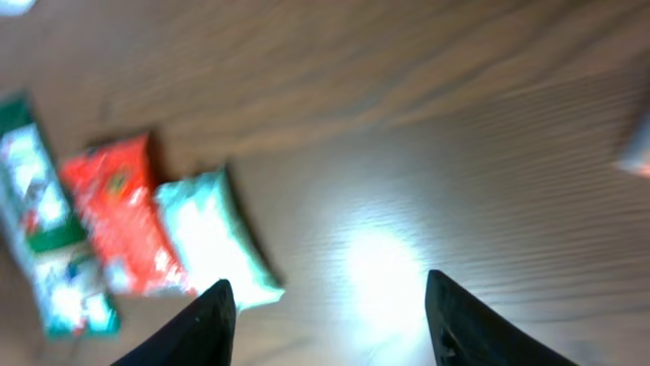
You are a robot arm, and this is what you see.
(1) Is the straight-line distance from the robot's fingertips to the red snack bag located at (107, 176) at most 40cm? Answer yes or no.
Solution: Yes.
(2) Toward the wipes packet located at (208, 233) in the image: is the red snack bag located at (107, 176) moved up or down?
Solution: down
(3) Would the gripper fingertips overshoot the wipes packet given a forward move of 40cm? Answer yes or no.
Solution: Yes.
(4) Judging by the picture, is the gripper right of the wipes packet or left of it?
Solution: right
